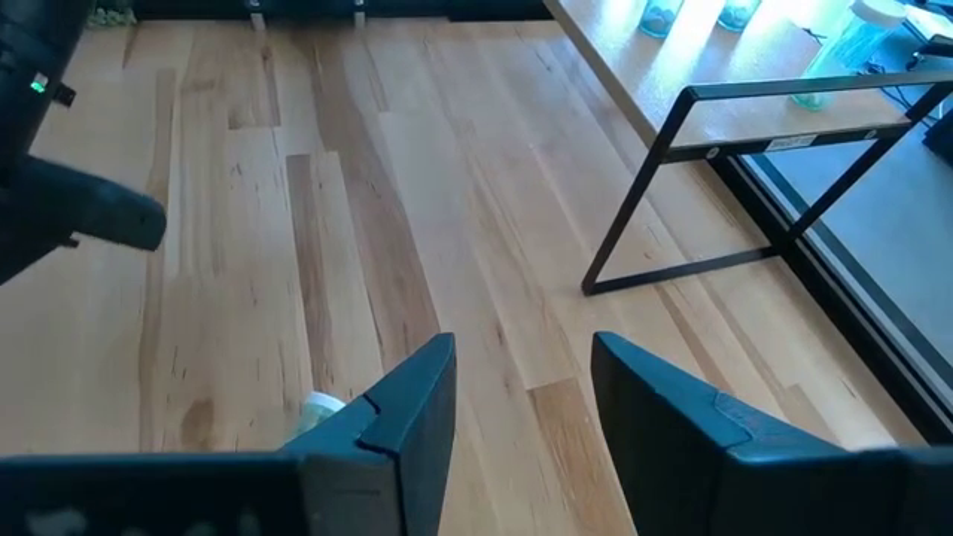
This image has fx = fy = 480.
(1) Would moving the gripper 100 mm in its pointing direction leave it still before the light blue bottle at pixel (x=836, y=57)?
A. Yes
B. No
Solution: A. Yes
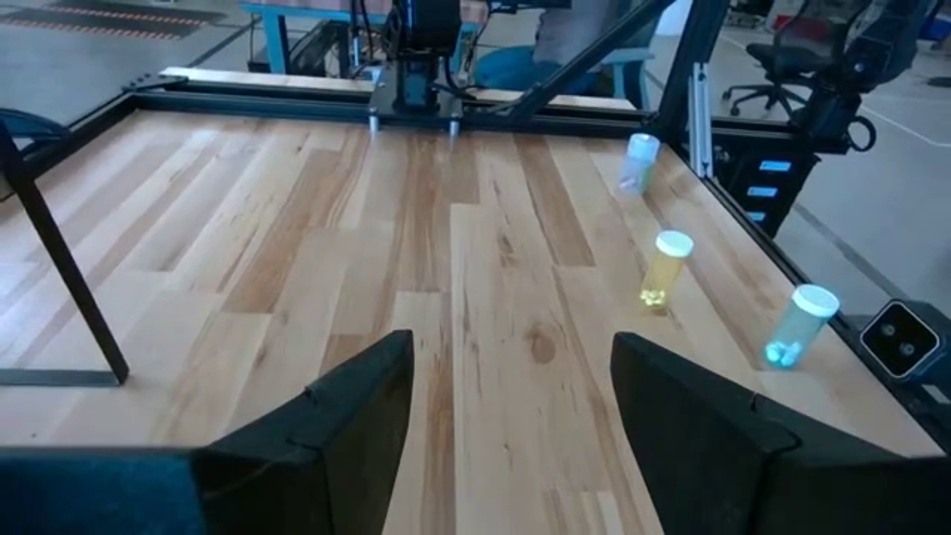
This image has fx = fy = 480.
(2) Would moving the gripper 100 mm in its pointing direction leave it still before the pale bluish bottle at pixel (x=810, y=309)?
A. No
B. Yes
Solution: B. Yes
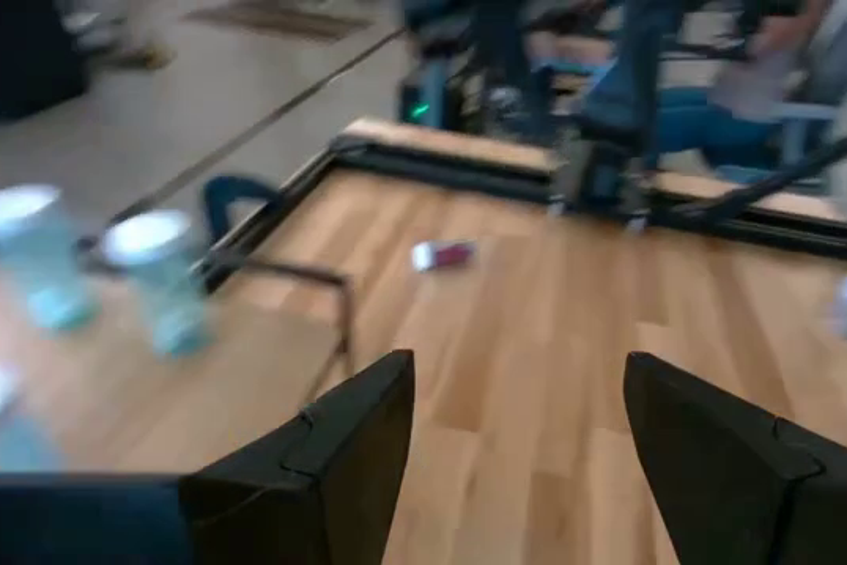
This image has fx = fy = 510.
(3) Would moving the gripper 49 mm in its pointing direction leave it still before the pale bluish bottle at pixel (x=150, y=246)?
A. No
B. Yes
Solution: B. Yes
